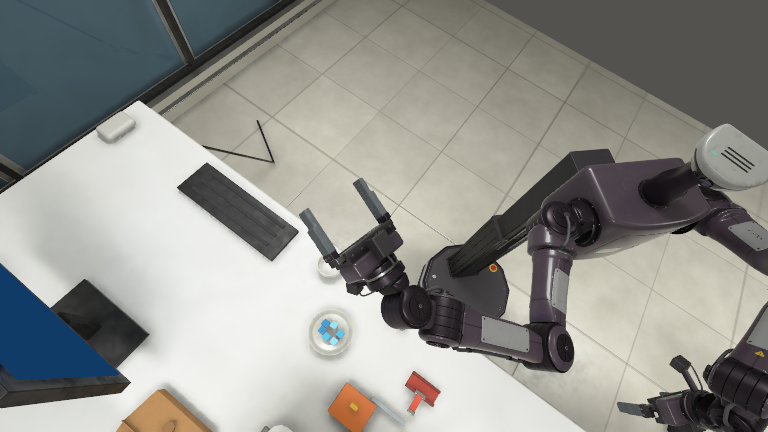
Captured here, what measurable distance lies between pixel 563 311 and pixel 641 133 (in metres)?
3.13

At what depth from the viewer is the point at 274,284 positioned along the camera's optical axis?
1.23 meters

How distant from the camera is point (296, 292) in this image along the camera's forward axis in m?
1.23

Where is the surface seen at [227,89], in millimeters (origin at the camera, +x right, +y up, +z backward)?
(-1230, 994, -2675)

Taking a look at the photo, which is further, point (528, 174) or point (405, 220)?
point (528, 174)

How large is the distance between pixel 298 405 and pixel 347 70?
2.59 metres

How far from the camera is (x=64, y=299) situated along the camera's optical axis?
1111mm

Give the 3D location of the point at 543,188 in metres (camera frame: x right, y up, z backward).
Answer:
(0.526, 0.091, -1.123)

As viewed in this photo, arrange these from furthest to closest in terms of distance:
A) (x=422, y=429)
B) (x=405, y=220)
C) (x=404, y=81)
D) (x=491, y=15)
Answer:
(x=491, y=15), (x=404, y=81), (x=405, y=220), (x=422, y=429)

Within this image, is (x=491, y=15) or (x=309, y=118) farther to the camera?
(x=491, y=15)

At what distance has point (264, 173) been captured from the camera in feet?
7.95

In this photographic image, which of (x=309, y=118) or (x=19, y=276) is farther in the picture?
(x=309, y=118)

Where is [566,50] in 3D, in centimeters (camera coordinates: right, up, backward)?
(180.2, 163.4, -336.1)

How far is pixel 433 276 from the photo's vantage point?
6.549ft

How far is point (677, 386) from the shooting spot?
2173 mm

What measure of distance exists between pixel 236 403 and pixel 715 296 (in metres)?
3.19

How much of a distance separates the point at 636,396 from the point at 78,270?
293.9cm

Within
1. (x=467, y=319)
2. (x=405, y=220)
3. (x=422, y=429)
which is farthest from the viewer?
(x=405, y=220)

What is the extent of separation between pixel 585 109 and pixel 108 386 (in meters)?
3.62

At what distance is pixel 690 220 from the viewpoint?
804 millimetres

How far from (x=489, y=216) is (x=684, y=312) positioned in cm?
149.5

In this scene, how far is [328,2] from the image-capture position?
3.17m

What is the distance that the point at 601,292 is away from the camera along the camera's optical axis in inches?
93.30
